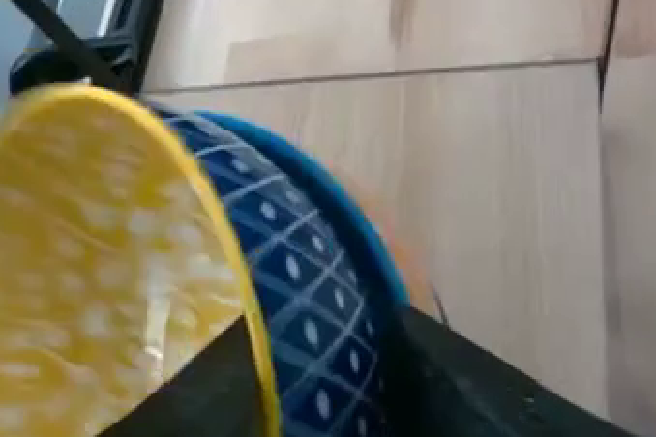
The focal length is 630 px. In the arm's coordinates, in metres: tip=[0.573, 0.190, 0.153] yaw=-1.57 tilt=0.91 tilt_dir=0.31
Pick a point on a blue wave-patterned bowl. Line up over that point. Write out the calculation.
Blue wave-patterned bowl: pixel (312, 289)
Spot straight below the gripper: (334, 329)
Offset right in the picture ≈ 0.003 m
Offset up in the picture ≈ -0.001 m
Picture right, in the arm's axes = (cos(yaw), sin(yaw)) = (cos(-1.57), sin(-1.57)) = (0.001, -1.000)
Picture up, in the arm's axes = (-sin(yaw), cos(yaw)) = (1.000, 0.001)
Move = offset right * picture right + offset up * picture up = 0.003 * (0.001, -1.000) + (-0.001) * (1.000, 0.001) = (-0.001, -0.003) m
Target = tip + move = (0.573, 0.190) + (-0.001, -0.003) = (0.572, 0.187) m
Distance to move = sqrt((-0.001)^2 + (-0.003)^2) = 0.003 m
Lined up before the move (within 0.02 m)? 0.003 < 0.02, so yes
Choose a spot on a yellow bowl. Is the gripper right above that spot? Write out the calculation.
Yellow bowl: pixel (88, 285)
Spot straight below the gripper: (334, 329)
Offset right in the picture ≈ -0.065 m
Offset up in the picture ≈ 0.024 m
Picture right, in the arm's axes = (cos(yaw), sin(yaw)) = (cos(-1.57), sin(-1.57)) = (0.001, -1.000)
Picture up, in the arm's axes = (-sin(yaw), cos(yaw)) = (1.000, 0.001)
Move = offset right * picture right + offset up * picture up = -0.065 * (0.001, -1.000) + 0.024 * (1.000, 0.001) = (0.024, 0.065) m
Target = tip + move = (0.573, 0.190) + (0.024, 0.065) = (0.597, 0.255) m
Distance to move = sqrt(0.024^2 + 0.065^2) = 0.069 m
Lined up (within 0.02 m)? 0.069 >= 0.02, so no
